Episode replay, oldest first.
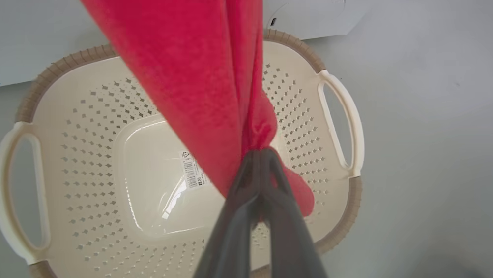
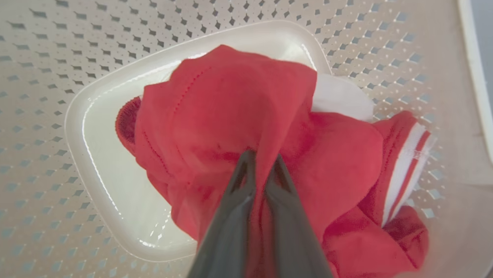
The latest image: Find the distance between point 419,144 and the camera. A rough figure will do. about 7 inches
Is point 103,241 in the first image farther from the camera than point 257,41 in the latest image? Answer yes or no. yes
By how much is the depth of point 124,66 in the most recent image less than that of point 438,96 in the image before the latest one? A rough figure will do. 9 inches
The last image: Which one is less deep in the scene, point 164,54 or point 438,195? point 438,195
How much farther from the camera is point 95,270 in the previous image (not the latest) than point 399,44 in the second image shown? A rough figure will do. 3 inches
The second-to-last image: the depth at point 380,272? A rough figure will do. about 14 inches
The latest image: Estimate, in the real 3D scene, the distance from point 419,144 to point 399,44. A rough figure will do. about 3 inches
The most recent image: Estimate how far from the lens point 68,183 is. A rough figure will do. about 8 inches
